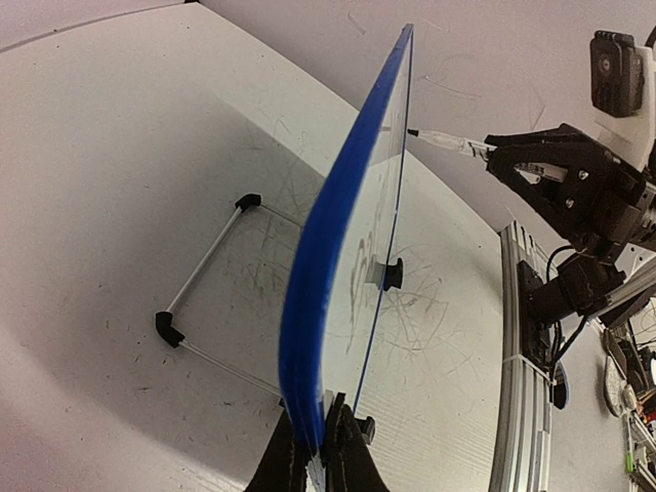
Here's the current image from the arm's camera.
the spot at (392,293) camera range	0.347 m
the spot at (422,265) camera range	0.399 m
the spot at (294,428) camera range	0.066 m
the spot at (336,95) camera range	0.541 m
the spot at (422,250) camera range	0.417 m
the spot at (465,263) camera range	0.455 m
